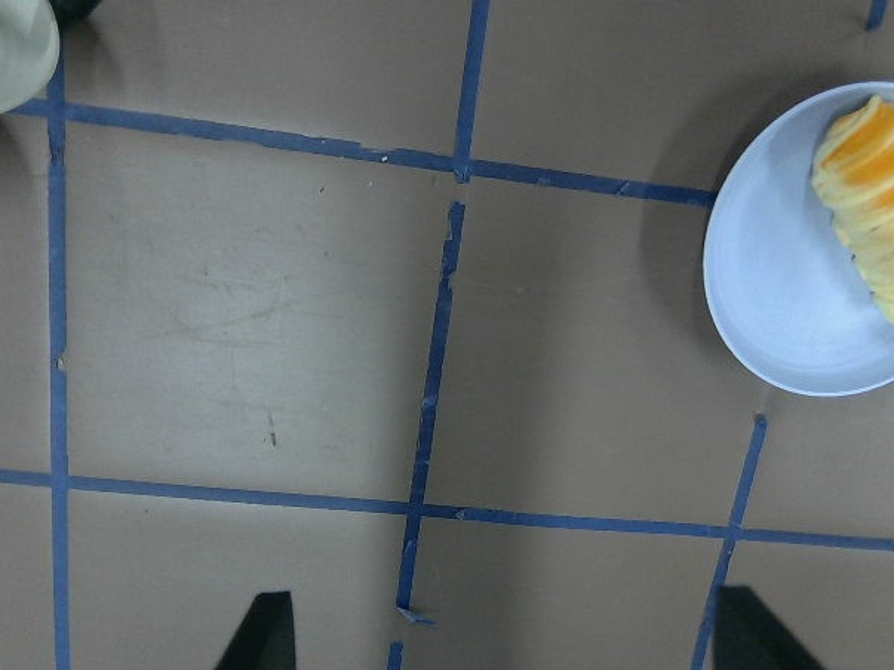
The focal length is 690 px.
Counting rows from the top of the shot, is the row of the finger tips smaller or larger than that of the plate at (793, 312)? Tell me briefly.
The row number is larger for the finger tips.
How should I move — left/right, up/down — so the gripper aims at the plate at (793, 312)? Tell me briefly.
That's 22.6 cm right and 5.6 cm up.
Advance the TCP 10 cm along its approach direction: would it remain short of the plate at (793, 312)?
Yep
